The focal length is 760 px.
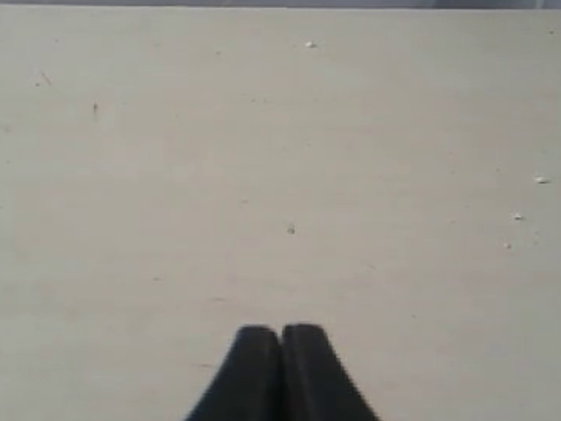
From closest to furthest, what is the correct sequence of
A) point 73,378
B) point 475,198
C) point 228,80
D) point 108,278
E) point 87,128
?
point 73,378 → point 108,278 → point 475,198 → point 87,128 → point 228,80

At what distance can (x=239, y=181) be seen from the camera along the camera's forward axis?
1.504ft

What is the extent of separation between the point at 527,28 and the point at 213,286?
16.36 inches

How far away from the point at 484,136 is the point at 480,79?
0.282ft

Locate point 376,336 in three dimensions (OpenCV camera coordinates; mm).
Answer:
(45, 59, 361)

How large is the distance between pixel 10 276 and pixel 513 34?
46.1 centimetres

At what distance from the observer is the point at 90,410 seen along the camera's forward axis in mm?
324

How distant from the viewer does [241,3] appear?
2.630 feet

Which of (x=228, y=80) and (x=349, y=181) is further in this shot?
(x=228, y=80)

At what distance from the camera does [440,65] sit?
1.951 ft

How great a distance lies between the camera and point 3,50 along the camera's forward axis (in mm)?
591

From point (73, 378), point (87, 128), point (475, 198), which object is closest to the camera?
point (73, 378)

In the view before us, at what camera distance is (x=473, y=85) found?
56.8cm

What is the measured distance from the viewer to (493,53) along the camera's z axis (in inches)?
24.12

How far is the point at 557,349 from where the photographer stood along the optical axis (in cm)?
35.8

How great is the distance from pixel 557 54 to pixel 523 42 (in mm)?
32

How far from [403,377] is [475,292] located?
7.1 centimetres

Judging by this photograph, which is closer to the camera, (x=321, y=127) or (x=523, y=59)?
(x=321, y=127)

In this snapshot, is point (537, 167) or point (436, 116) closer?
point (537, 167)

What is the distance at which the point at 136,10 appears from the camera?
66.3 cm

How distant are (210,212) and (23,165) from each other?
0.406 feet

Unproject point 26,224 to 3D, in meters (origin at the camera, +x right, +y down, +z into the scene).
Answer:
(-0.139, 0.007, 0.421)

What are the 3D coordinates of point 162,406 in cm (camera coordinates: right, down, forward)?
(-5.0, 8.2, 32.6)
